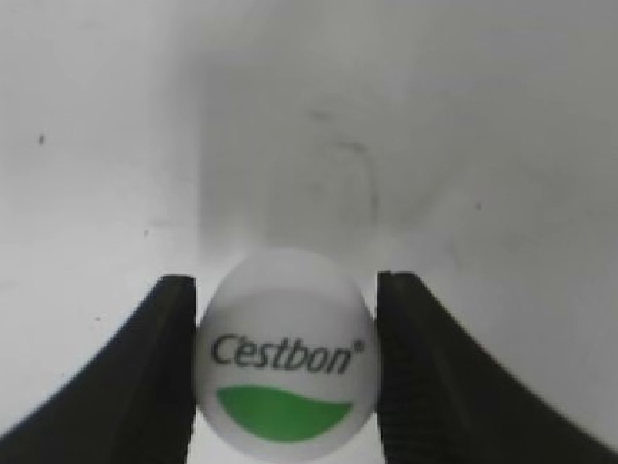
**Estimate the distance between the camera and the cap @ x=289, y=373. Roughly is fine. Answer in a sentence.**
The camera sees the cap @ x=289, y=373 at a depth of 0.11 metres.

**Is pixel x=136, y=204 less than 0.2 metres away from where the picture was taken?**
Yes.

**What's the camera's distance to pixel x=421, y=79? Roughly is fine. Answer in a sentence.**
Relative to the camera, pixel x=421, y=79 sits at a depth of 0.12 metres.

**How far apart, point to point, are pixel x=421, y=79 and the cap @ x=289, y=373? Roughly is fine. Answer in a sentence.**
In the real scene, pixel x=421, y=79 and the cap @ x=289, y=373 are separated by 0.05 metres, point to point.

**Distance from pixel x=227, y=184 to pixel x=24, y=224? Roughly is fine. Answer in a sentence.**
From pixel x=24, y=224 to pixel x=227, y=184 it is 0.04 metres.

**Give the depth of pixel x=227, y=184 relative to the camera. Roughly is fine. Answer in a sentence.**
From where the picture was taken, pixel x=227, y=184 is about 0.13 metres away.

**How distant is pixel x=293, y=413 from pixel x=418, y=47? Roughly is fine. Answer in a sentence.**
The estimated distance from pixel x=293, y=413 to pixel x=418, y=47 is 0.06 metres.

